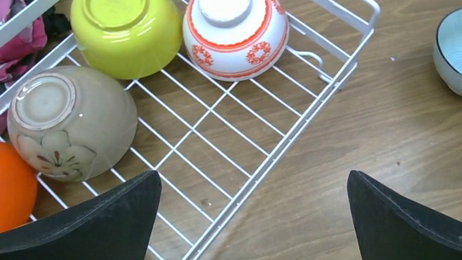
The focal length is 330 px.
- Is the target, the tan bowl at (72, 121), left or right of where the fingers are?
- left
- Is the lime-green bowl at (126, 23) on the left or right of the gripper as seen in the photo?
- left
- Determine whether the orange bowl at (10, 186) is positioned to the right of the gripper in the frame. Reply YES or NO.
- NO
- Project the fingertip-to-lime-green bowl at (126, 23) vector onto the approach axis: how long is it?
- about 19.4 cm
- Ignoring left-right and up-down, how far ahead of the fingers along the gripper's pointing direction is the orange bowl at (10, 186)?
- about 6.9 cm
